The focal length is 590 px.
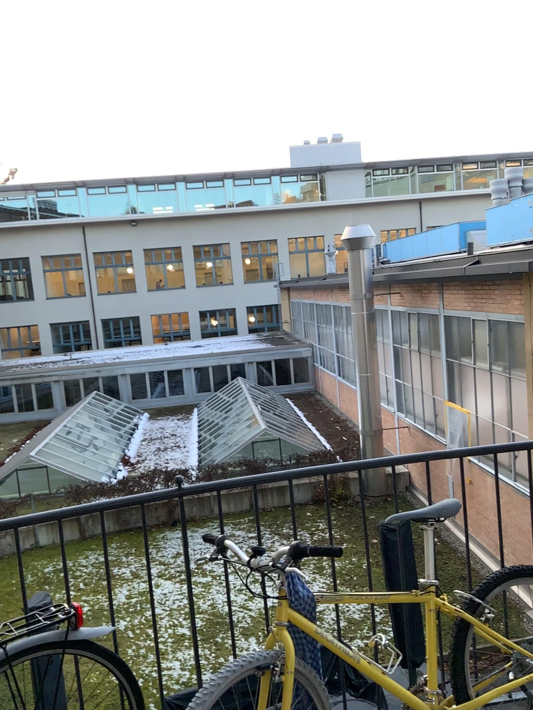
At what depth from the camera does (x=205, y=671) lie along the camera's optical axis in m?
1.92

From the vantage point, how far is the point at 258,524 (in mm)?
2170

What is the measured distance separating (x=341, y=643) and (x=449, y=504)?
601mm

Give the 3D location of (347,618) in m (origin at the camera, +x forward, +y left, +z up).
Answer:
(2.10, -0.29, -0.96)

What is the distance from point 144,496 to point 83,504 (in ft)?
0.62

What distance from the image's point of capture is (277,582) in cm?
183

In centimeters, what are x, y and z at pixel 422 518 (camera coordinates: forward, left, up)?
(202, -53, -59)

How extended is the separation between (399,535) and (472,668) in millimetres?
472

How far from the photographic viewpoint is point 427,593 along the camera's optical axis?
77.8 inches

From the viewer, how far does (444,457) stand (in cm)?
214

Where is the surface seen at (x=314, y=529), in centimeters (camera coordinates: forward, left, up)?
(226, -18, -70)

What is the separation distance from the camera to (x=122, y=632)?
6.30 ft

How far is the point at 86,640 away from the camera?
1837 millimetres

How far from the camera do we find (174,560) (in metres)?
1.96

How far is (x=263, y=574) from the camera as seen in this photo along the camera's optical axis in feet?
6.02
